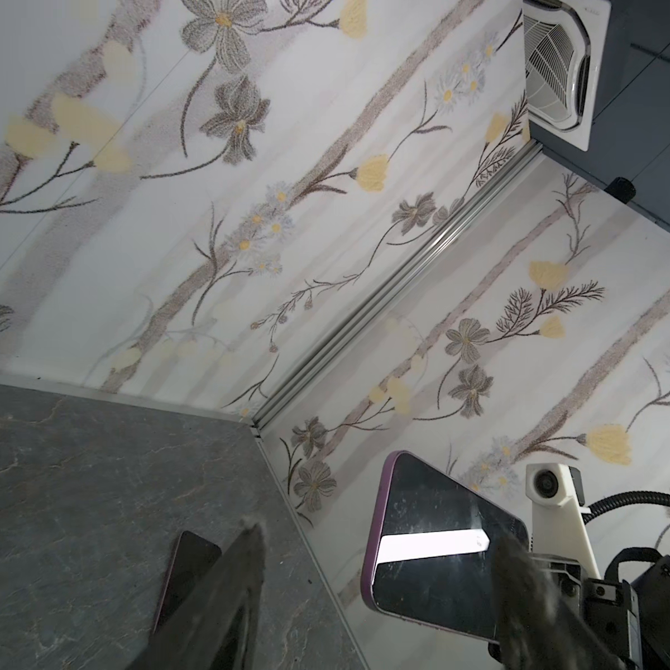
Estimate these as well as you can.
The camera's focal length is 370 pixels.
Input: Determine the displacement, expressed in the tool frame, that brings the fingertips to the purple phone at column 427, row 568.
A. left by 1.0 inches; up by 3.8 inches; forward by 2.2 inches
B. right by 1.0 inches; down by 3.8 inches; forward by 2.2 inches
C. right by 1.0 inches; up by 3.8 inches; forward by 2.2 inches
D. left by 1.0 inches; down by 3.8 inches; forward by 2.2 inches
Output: B
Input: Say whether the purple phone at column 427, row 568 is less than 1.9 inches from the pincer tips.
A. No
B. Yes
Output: A
